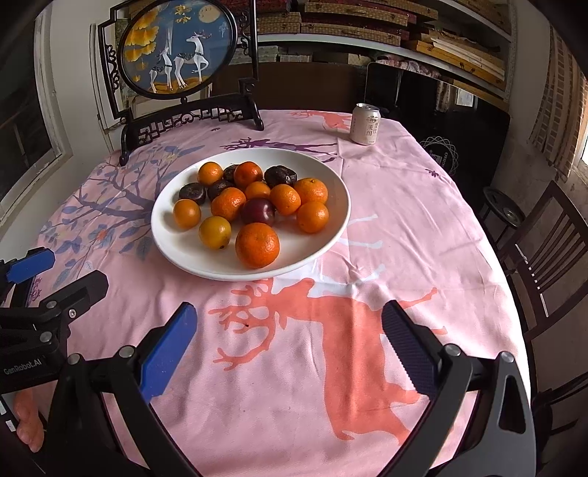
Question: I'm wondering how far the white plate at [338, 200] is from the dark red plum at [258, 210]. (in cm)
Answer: The white plate at [338, 200] lies at a distance from the dark red plum at [258, 210] of about 10.2 cm.

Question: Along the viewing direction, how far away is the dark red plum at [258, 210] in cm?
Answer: The dark red plum at [258, 210] lies at roughly 24.4 cm from the camera.

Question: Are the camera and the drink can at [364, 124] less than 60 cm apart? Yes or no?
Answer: yes

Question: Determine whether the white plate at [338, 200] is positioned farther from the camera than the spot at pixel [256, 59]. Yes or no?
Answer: no

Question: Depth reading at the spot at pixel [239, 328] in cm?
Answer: From where the picture was taken, the spot at pixel [239, 328] is about 19.4 cm away.

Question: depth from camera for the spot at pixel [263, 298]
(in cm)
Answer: The distance from the camera to the spot at pixel [263, 298] is 21.6 cm.

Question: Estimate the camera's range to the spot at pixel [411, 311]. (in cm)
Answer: The camera's distance to the spot at pixel [411, 311] comes out to 19.3 cm.

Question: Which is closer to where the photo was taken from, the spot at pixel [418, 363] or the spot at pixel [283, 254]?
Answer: Looking at the spot at pixel [418, 363] and the spot at pixel [283, 254], the camera sits closer to the spot at pixel [418, 363].

